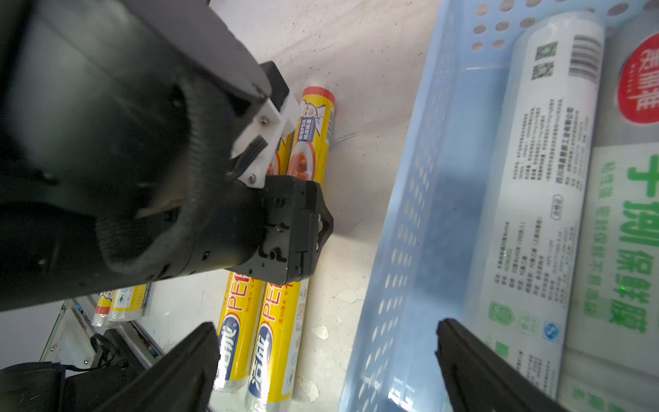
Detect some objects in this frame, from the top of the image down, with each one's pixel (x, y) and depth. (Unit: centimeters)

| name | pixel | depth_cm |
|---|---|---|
| yellow cling film box | [310, 150] | 24.3 |
| blue plastic basket | [420, 272] | 19.5 |
| white cling film roll | [520, 282] | 12.9 |
| yellow cling film box | [241, 306] | 23.3 |
| yellow cling film box | [272, 374] | 19.6 |

